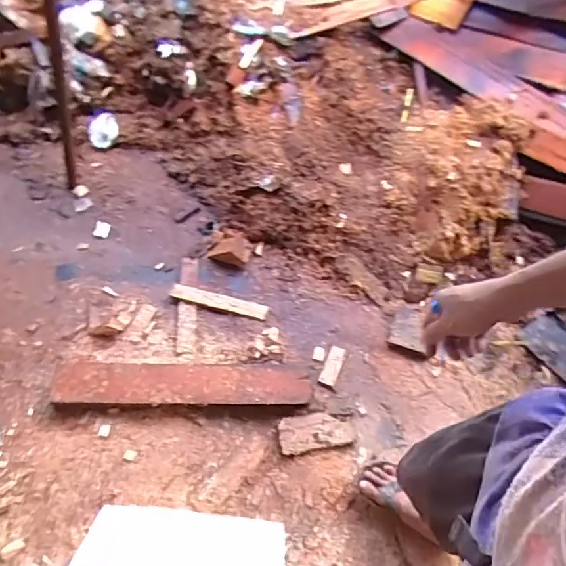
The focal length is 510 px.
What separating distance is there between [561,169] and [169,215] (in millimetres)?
1214

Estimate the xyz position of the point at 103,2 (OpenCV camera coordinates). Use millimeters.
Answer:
(-670, -1047, 1892)

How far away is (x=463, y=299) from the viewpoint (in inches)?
22.63

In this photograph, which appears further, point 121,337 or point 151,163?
point 151,163

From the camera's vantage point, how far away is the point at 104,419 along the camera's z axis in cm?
132.7

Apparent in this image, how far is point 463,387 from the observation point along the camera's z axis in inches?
54.47

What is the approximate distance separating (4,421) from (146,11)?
59.58 inches

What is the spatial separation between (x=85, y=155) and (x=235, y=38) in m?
0.708

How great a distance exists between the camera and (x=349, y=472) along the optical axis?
4.187ft

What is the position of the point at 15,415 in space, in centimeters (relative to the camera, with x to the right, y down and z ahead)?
(-70.8, 35.2, 134.2)

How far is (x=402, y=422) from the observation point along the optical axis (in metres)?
1.332

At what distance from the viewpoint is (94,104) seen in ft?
6.299

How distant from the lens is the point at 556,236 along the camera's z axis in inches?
57.92

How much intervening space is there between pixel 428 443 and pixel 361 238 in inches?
35.77

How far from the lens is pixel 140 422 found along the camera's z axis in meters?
1.326

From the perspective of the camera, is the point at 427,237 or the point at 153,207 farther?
the point at 153,207

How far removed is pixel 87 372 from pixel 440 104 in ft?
4.341

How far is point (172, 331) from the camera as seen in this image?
1.482m

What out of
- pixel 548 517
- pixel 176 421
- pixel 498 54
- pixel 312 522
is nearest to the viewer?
pixel 548 517

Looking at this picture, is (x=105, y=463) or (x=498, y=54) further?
(x=498, y=54)

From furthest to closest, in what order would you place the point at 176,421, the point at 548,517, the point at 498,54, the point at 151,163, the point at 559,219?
the point at 151,163, the point at 498,54, the point at 559,219, the point at 176,421, the point at 548,517

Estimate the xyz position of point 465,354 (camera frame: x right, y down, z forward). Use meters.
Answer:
(0.229, 0.089, 0.634)

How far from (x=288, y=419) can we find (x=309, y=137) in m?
0.880
